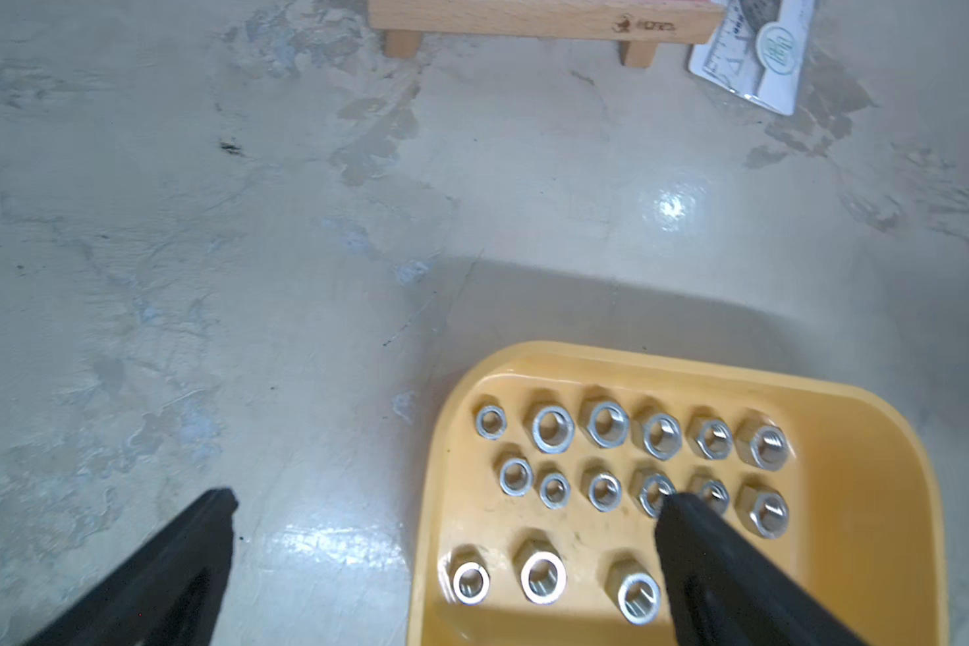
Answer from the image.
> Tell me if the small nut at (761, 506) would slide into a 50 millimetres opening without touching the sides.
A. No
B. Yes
B
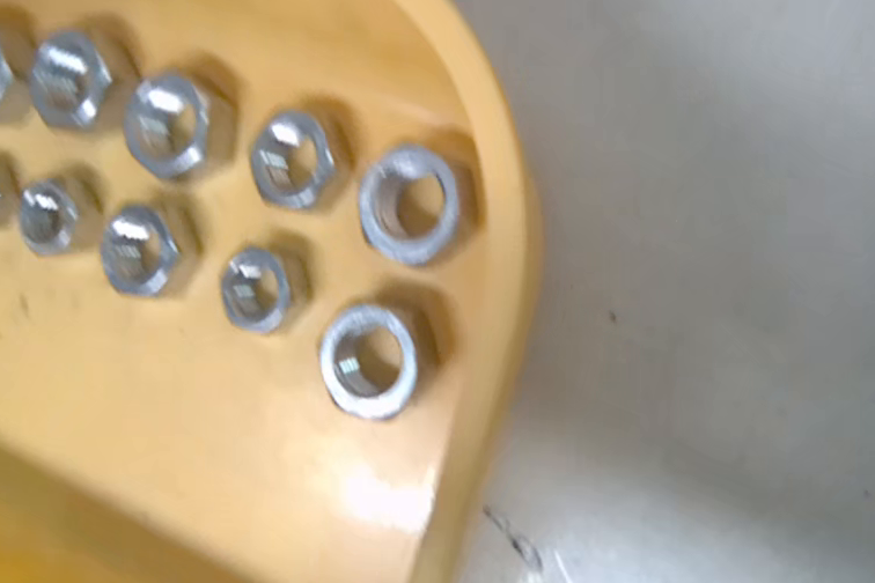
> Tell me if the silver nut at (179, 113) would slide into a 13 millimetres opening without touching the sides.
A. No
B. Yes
A
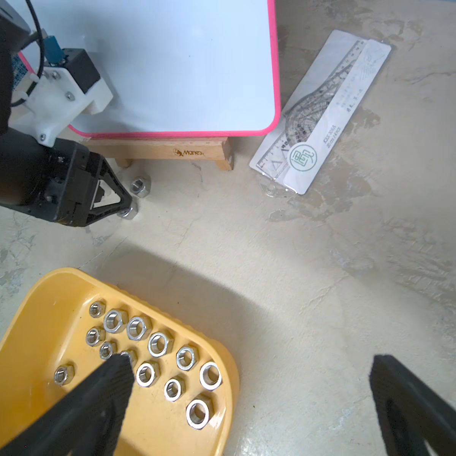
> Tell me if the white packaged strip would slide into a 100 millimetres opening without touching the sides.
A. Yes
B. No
A
